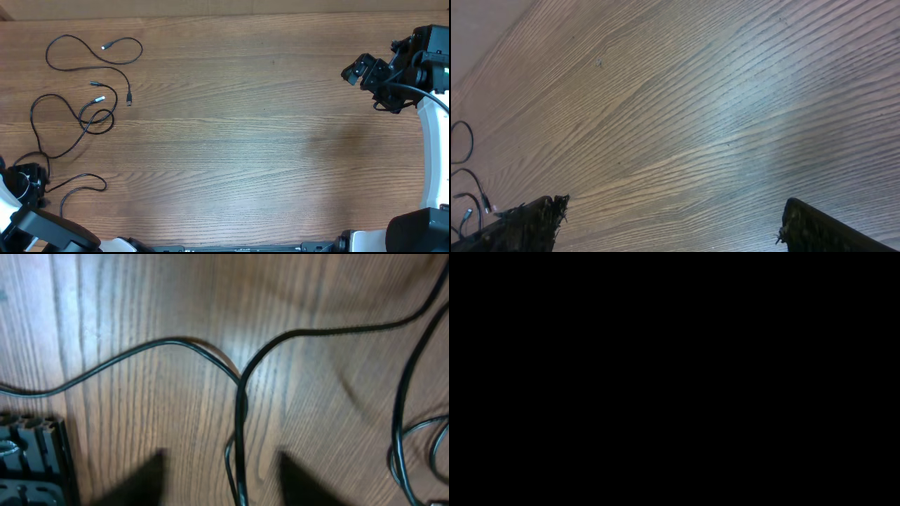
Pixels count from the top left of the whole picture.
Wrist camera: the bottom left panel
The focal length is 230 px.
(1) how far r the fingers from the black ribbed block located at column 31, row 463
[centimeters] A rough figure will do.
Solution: 21 cm.
